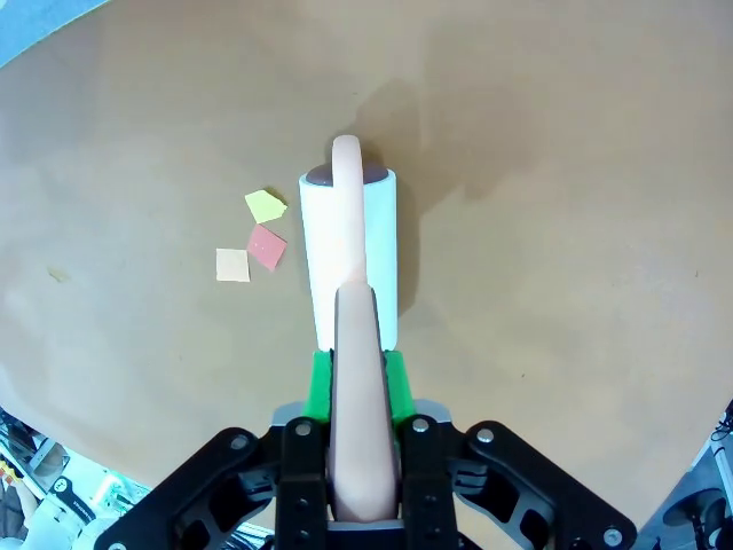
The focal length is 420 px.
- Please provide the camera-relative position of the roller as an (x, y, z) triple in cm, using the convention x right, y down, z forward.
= (-0.8, -1.1, 19.1)
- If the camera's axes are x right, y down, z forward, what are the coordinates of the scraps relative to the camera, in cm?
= (-7.2, -2.9, 26.8)
